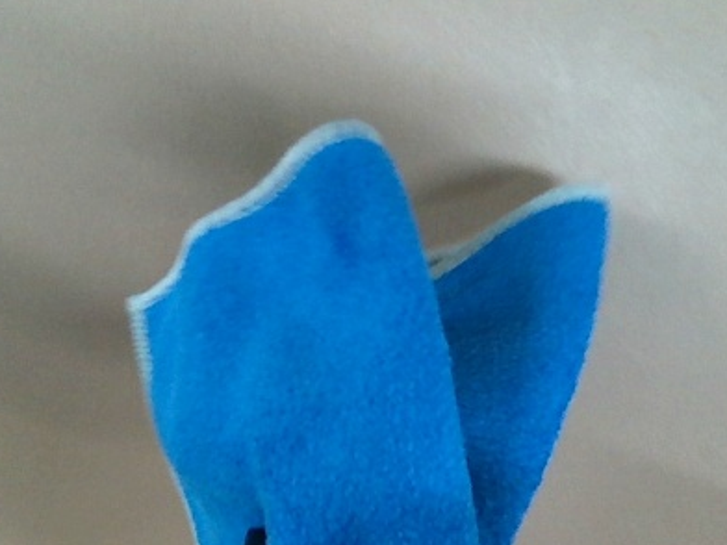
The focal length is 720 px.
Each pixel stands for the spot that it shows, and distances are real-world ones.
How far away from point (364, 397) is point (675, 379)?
18.6cm

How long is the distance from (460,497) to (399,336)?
33mm

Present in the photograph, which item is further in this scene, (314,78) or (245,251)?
(314,78)

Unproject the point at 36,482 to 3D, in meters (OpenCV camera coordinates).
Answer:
(-0.151, 0.097, 0.319)

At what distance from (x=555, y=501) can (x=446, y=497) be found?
18.0 cm

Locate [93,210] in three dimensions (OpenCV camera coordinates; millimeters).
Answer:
(-109, -25, 287)

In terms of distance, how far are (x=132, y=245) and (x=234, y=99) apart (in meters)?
0.073

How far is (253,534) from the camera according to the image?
14.9cm

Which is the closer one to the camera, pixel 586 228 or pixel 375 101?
pixel 586 228

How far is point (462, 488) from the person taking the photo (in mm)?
135

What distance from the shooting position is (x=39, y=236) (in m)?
0.292

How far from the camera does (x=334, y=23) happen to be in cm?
26.2

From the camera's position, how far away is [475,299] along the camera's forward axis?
20.5 centimetres

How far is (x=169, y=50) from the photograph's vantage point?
0.270m

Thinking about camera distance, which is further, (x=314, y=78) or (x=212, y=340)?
(x=314, y=78)

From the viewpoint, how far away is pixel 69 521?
32.2 centimetres

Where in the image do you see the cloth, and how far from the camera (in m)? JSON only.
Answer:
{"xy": [349, 414], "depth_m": 0.136}

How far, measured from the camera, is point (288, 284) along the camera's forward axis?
153 mm
